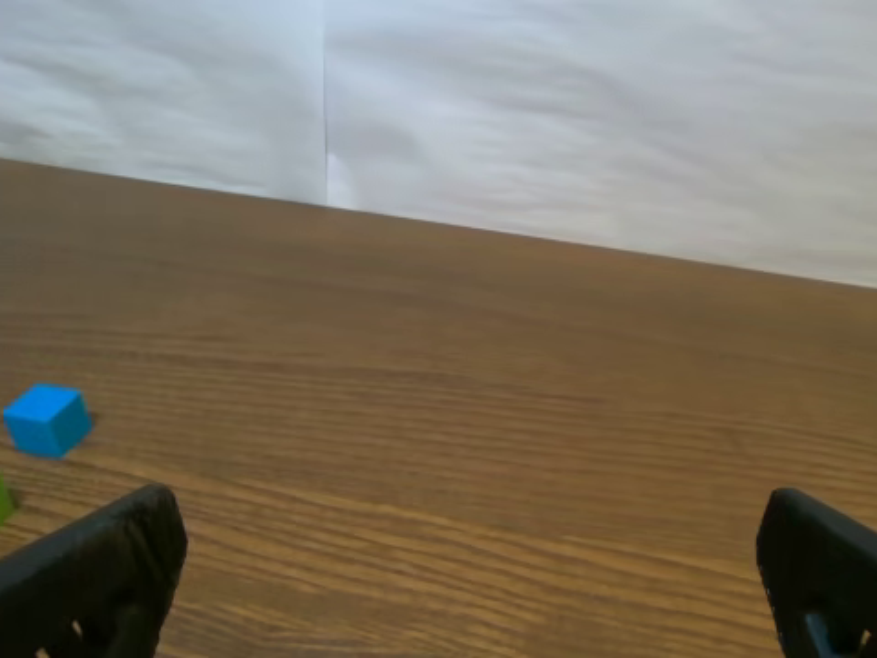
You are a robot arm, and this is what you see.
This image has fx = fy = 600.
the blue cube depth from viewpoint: 0.31 metres
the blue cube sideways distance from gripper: left: 0.22 metres
